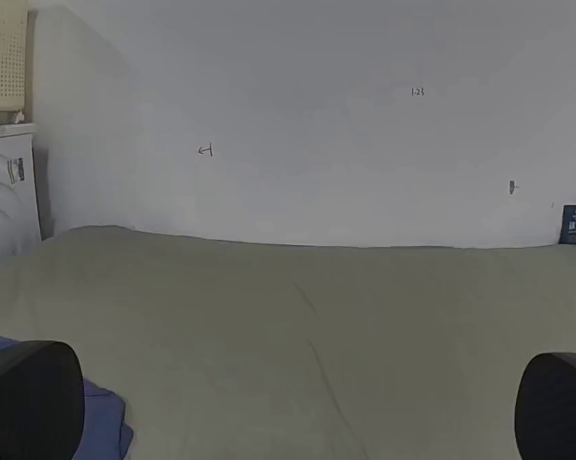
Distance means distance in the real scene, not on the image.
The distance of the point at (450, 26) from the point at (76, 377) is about 123 cm.
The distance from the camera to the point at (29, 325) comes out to 60 cm.
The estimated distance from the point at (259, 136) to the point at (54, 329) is 78 cm.
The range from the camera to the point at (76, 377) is 8 cm.
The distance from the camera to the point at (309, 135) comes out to 112 cm.
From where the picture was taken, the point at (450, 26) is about 98 cm away.
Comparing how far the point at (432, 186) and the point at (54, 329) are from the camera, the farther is the point at (432, 186).
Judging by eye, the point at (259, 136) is 114 cm from the camera.
